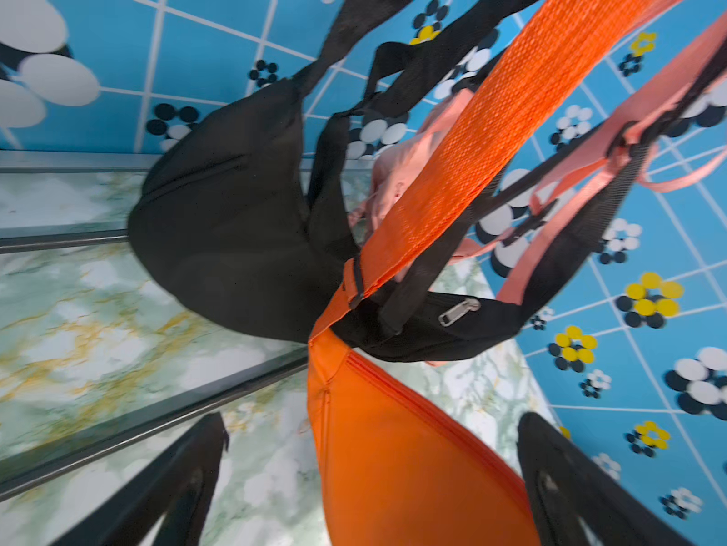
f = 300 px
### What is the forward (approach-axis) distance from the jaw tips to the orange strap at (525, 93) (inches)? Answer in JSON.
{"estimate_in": 3.1}

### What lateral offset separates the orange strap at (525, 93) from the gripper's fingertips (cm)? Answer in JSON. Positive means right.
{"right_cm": 6.5}

